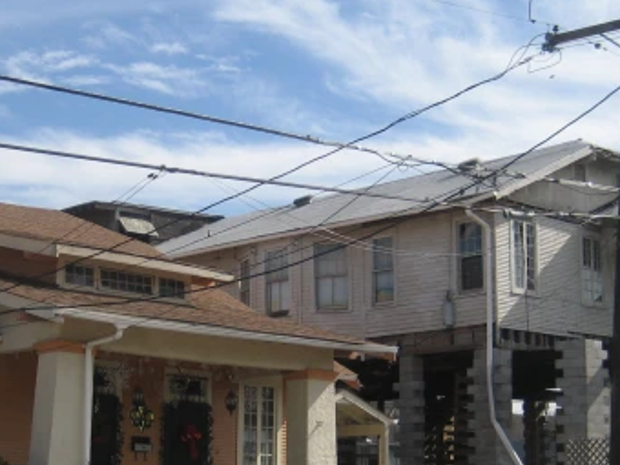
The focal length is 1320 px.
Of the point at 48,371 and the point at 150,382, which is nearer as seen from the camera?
the point at 48,371

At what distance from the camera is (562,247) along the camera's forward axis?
92.6 feet

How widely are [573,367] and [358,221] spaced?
559 cm

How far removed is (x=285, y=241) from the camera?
101 feet

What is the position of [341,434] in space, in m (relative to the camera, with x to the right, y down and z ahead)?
(0.67, 4.28, 27.68)

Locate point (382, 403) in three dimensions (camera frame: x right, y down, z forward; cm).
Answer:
(171, 407, 3113)

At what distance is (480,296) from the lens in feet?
87.5

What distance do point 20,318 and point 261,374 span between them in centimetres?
655

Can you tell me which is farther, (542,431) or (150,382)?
(542,431)

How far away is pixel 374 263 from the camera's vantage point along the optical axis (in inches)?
1139

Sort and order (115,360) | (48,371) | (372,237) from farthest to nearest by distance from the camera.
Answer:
(372,237) > (115,360) > (48,371)

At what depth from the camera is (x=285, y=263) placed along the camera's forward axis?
30870 millimetres

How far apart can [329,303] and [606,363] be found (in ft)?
20.8

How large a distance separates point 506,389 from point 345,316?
455 centimetres

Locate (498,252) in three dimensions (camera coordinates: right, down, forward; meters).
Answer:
(3.78, 0.41, 26.50)

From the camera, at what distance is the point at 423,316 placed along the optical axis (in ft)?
90.8

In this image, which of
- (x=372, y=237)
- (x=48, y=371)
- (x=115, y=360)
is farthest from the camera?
(x=372, y=237)

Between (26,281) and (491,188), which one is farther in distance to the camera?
(491,188)

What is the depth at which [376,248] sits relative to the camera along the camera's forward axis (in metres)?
28.7

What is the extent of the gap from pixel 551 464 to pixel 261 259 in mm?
8733

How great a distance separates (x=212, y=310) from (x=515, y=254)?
755cm

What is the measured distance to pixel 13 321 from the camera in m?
19.0

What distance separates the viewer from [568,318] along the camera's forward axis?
28.1m
